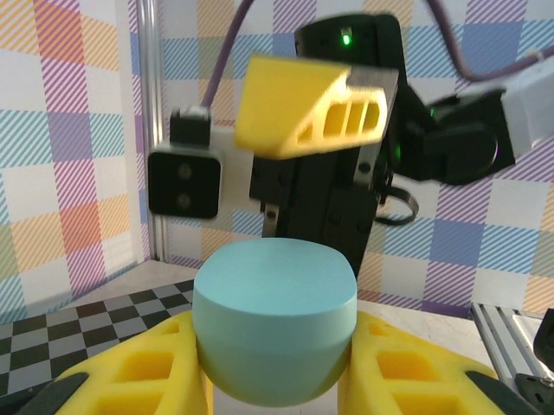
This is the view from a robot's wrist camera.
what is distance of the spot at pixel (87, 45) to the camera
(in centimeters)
64.0
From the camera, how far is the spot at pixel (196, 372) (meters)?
0.066
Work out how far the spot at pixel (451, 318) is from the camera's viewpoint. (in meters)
0.613
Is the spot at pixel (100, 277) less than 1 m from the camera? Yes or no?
yes
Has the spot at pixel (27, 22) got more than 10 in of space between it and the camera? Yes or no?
yes
